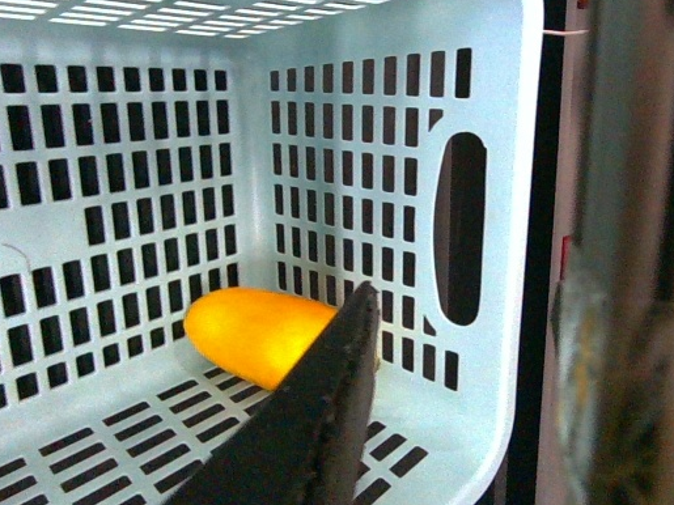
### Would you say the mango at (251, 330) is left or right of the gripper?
left

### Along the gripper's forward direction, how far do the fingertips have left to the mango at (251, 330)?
143 millimeters

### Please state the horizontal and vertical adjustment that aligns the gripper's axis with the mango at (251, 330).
left by 100 millimeters / down by 148 millimeters

